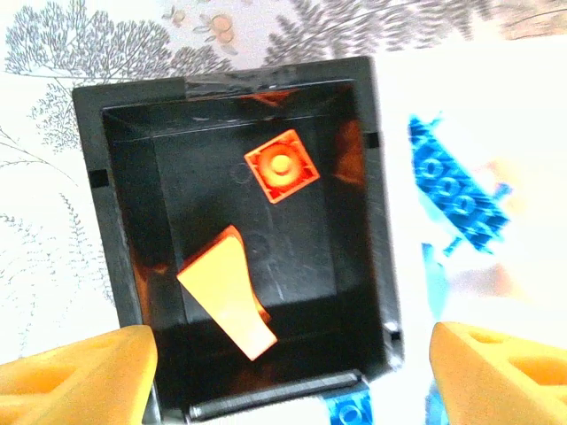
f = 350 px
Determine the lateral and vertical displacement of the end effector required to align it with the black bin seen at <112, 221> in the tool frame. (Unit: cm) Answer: 7.0 cm to the left / 1.0 cm up
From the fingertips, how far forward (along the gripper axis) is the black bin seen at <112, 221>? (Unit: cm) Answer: about 5.0 cm
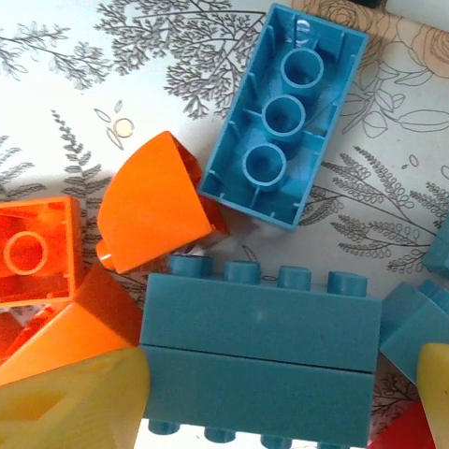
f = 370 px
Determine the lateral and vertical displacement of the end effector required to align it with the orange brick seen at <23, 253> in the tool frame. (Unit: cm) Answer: 7.8 cm to the left / 1.8 cm up
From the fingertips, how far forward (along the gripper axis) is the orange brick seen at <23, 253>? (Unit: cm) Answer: about 2.6 cm
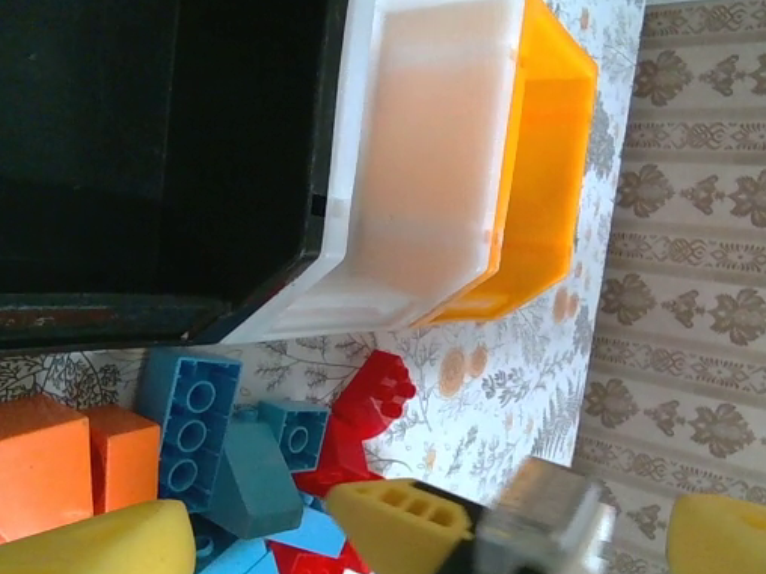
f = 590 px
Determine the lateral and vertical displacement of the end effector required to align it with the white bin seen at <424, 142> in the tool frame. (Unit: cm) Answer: 0.1 cm to the left / 1.6 cm up
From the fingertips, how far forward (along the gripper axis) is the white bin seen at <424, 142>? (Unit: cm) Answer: about 24.1 cm
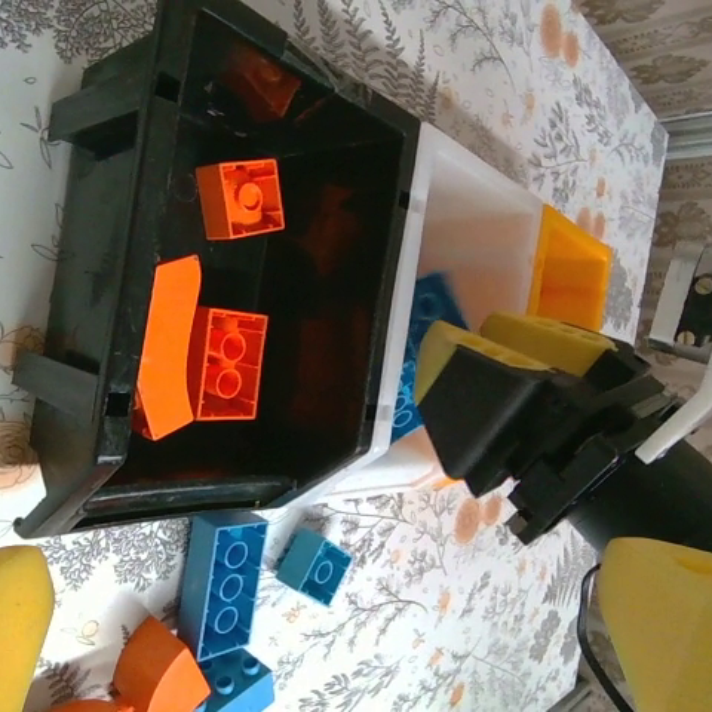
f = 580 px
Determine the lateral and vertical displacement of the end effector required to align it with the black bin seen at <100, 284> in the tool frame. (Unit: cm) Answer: 7.4 cm to the left / 0.9 cm up
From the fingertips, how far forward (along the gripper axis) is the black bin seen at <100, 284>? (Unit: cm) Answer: about 11.6 cm
